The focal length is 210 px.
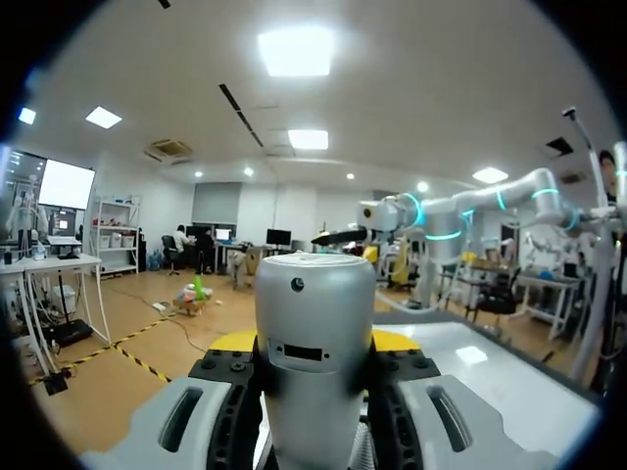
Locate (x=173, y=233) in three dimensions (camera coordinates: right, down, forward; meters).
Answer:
(-3.754, -0.232, 4.451)

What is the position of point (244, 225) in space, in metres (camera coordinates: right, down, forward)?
(-1.801, -0.407, 4.825)

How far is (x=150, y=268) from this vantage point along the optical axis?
3.677 m

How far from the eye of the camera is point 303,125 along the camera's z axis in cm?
267.7

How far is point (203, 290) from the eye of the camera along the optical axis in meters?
2.330

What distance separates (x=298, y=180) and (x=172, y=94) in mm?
3631

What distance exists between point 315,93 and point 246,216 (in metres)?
3.562

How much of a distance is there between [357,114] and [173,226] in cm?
493.3

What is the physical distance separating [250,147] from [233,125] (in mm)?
785

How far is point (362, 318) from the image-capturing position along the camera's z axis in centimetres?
7.4

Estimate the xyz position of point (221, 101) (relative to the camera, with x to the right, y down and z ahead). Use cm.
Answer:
(-119.4, -174.7, 192.4)

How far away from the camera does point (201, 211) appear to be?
4.748 m

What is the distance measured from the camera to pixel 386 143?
294.7 cm

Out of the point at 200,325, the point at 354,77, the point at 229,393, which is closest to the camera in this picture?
the point at 229,393

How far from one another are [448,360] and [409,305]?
2.027 metres

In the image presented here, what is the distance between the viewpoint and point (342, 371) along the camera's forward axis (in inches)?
2.69

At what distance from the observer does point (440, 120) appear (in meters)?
2.007

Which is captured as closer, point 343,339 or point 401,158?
point 343,339

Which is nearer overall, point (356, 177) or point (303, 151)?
point (303, 151)

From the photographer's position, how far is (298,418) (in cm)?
6.6

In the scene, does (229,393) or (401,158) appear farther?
(401,158)

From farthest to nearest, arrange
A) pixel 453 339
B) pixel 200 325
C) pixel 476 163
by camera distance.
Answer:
pixel 476 163
pixel 200 325
pixel 453 339

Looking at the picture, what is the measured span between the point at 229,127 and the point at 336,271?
338.2 cm
